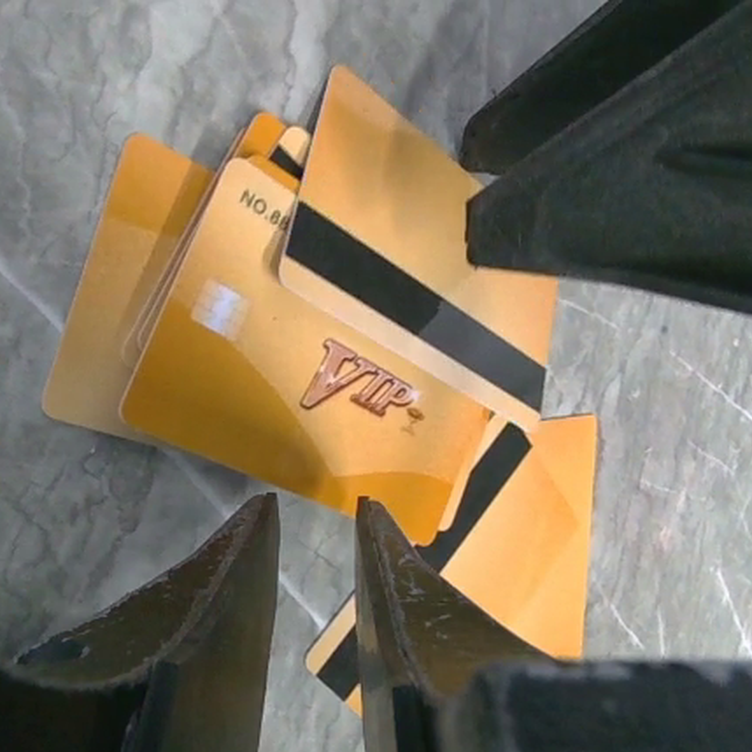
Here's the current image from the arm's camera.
To reach the orange-gold card at pixel (510, 553) starting at the gold card at pixel (269, 390), which would be the wrong way to move in the image, left or right?

Left

If the photo were rotated 180 degrees, would the gold card at pixel (269, 390) be to the right or left of the orange-gold card at pixel (510, 553)?

Right

